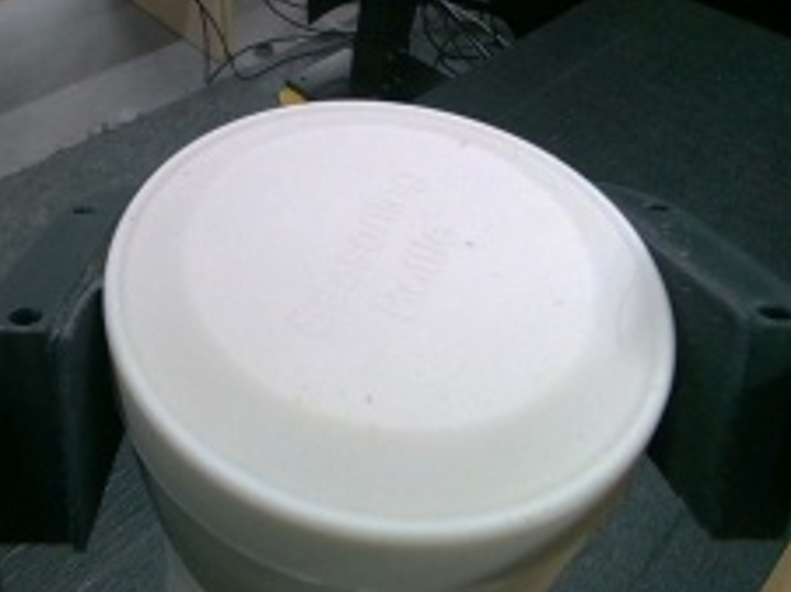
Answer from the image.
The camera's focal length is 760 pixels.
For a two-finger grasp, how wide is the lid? 0.05 m
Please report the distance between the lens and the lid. 0.07 m
